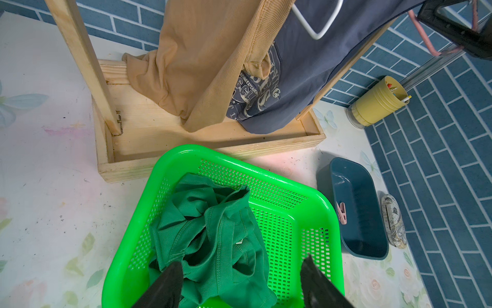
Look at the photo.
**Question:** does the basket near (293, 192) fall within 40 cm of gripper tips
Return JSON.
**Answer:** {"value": true}

